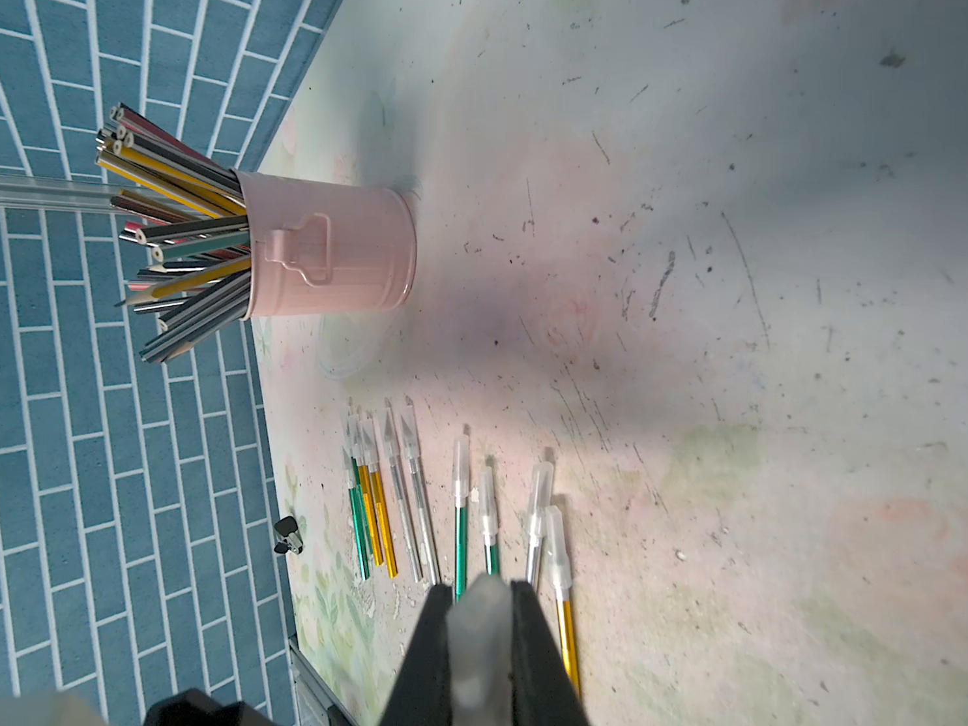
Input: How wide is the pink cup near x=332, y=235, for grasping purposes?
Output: 11.3cm.
